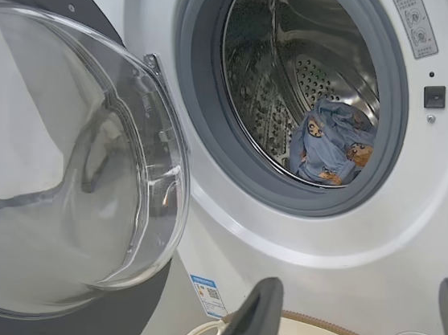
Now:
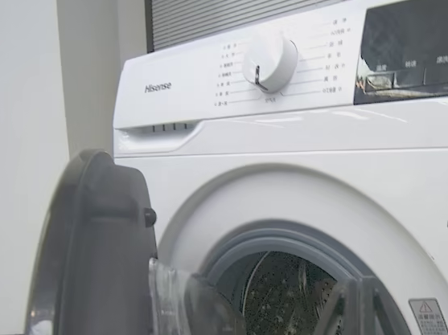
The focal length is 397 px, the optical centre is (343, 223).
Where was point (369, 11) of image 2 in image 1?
out of view
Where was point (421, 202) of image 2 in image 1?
out of view
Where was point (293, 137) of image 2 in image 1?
out of view
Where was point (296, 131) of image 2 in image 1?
out of view
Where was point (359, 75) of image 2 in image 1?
out of view
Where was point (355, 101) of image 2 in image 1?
out of view
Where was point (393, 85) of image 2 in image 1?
out of view
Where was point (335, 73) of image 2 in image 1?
out of view
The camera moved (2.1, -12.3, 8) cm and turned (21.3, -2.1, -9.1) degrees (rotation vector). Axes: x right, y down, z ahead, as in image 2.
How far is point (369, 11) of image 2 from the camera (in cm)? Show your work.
Match in image 1: out of view, so can't triangulate
Depth by eye: about 28.3 cm
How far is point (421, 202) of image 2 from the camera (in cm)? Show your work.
Match in image 1: out of view, so can't triangulate
Depth by eye: about 27.3 cm
